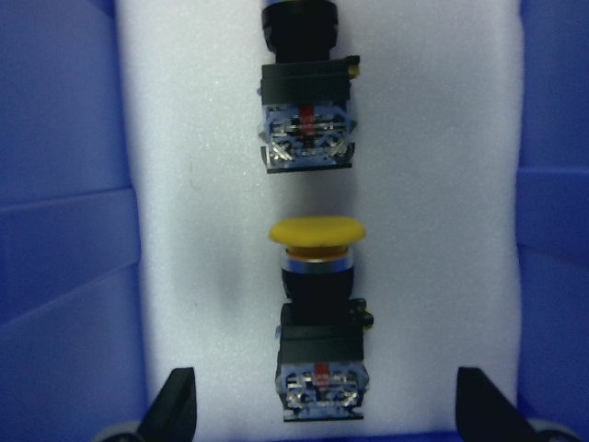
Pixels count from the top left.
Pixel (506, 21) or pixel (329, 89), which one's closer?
Pixel (329, 89), it seems.
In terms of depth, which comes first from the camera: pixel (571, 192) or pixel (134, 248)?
Pixel (571, 192) is nearer.
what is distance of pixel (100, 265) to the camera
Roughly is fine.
Approximately 16 centimeters.
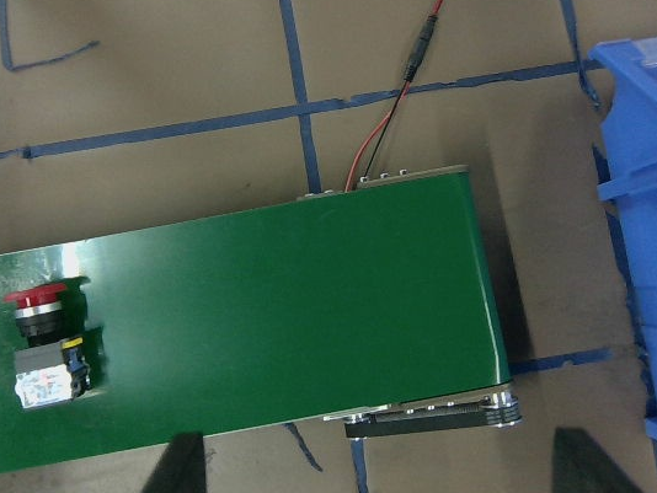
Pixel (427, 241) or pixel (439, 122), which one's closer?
Pixel (427, 241), it seems.
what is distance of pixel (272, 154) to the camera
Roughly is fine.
Approximately 48 centimeters.
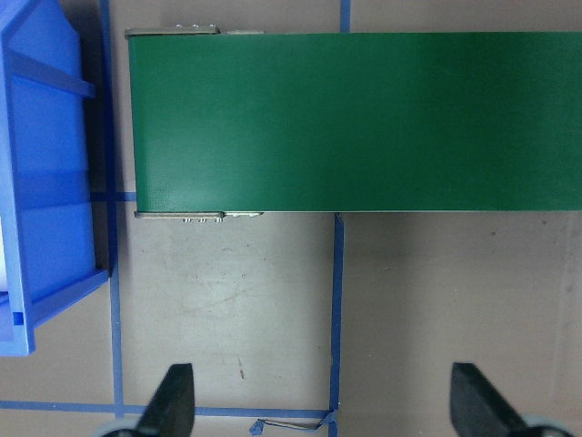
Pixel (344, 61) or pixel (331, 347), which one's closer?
Pixel (344, 61), it seems.
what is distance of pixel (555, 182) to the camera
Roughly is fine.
Approximately 36 centimeters.
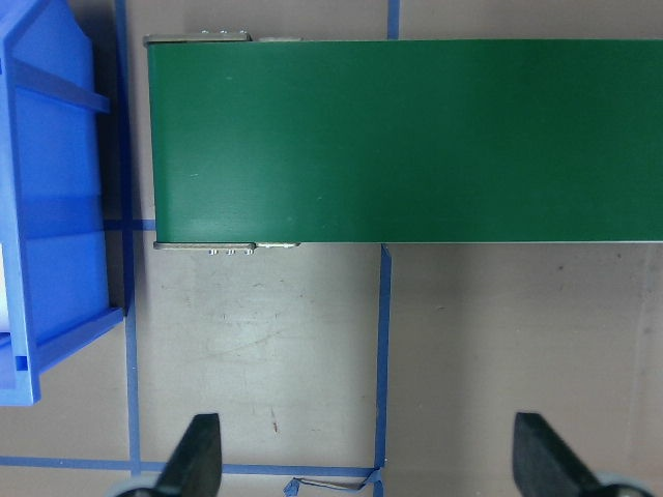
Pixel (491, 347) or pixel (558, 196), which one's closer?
Pixel (558, 196), it seems.
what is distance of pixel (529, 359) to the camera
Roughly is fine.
Approximately 45 centimeters.
